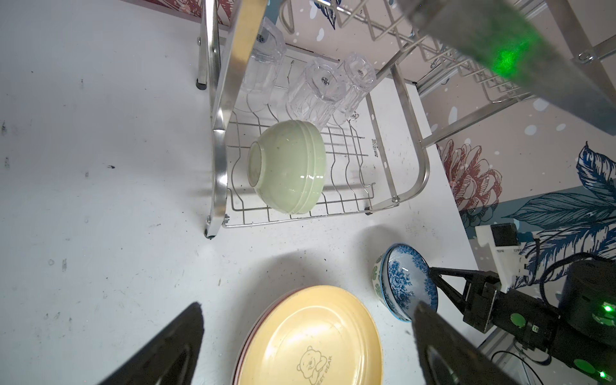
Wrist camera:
The leaf-print bowl at 378,277 is how far from the camera? In centimetres, please. Answer in a sentence. -> The distance between the camera and the leaf-print bowl at 378,277 comes out to 37.1 cm.
Which is farther from the spot the photo was taken from, the point at 344,249 or the point at 130,186? Answer in a sentence. -> Seen from the camera, of the point at 344,249 and the point at 130,186 the further one is the point at 344,249.
How much distance separates the camera from the point at 530,304? In centimetres, please. Answer in a sentence. -> The estimated depth of the point at 530,304 from the camera is 28.6 cm.
From the camera's viewpoint, is the point at 539,369 closer in than the point at 536,307? Write 1 for yes and 0 for no. -> 0
the depth at the point at 224,276? In centimetres, please. Answer in a sentence. -> The depth of the point at 224,276 is 29.8 cm.
